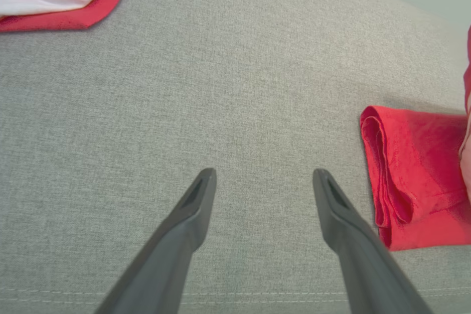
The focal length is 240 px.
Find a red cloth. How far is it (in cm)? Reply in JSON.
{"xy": [426, 217], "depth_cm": 22.3}
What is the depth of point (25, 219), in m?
0.150
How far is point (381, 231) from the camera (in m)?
0.212
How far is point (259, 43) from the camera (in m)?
0.247
